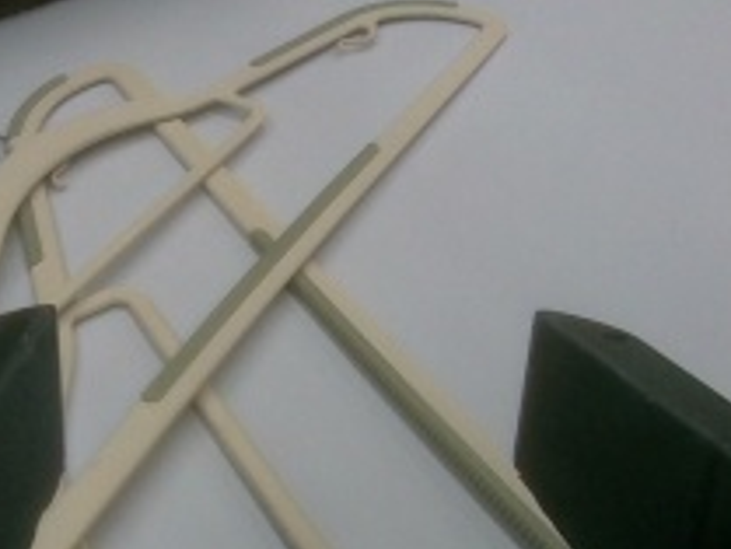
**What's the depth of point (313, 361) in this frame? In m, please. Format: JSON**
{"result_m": 0.241}

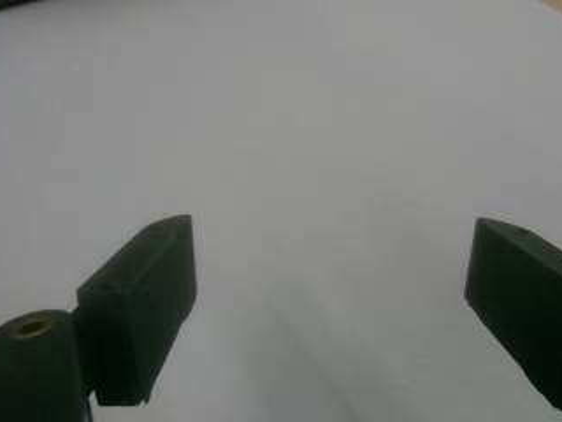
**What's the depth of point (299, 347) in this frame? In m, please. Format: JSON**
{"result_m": 0.169}

